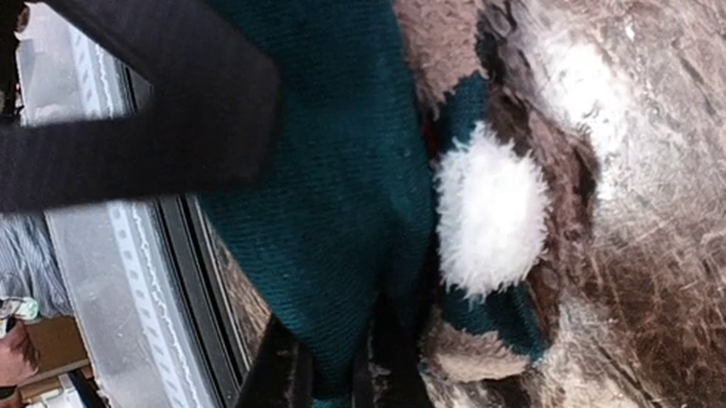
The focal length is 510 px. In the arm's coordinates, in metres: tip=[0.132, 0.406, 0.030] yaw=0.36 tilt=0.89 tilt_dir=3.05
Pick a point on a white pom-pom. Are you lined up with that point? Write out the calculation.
White pom-pom: at (493, 189)
Where the gripper would land if lowered vertically: (414, 279)
Error right in the image ≈ 0.020 m
Error up in the image ≈ 0.025 m
Image right, in the arm's axes = (cos(yaw), sin(yaw)) = (cos(0.36), sin(0.36)) = (0.936, 0.352)
Image up, in the arm's axes = (-sin(yaw), cos(yaw)) = (-0.352, 0.936)
Move = error right × image right + error up × image up = 0.020 × (0.936, 0.352) + 0.025 × (-0.352, 0.936) = (0.010, 0.030) m
New position = tip + move = (0.132, 0.406) + (0.010, 0.030) = (0.142, 0.436) m
Distance to move = √(0.010² + 0.030²) = 0.032 m
Lined up (within 0.02 m)? 0.032 ≥ 0.02, so no
